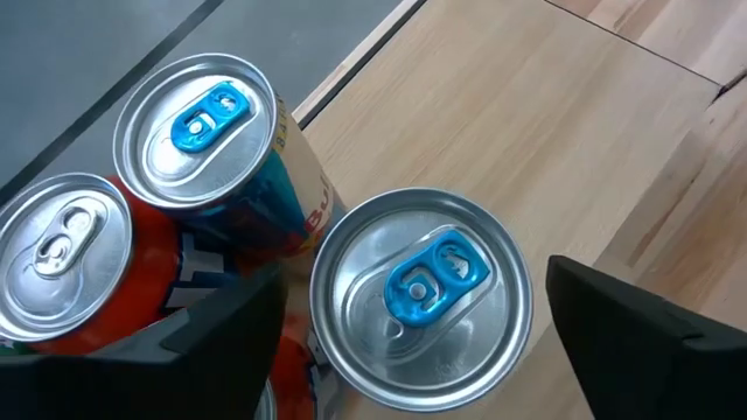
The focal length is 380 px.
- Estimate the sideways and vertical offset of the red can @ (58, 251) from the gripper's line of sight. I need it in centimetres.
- 10.4 cm to the left, 0.7 cm up.
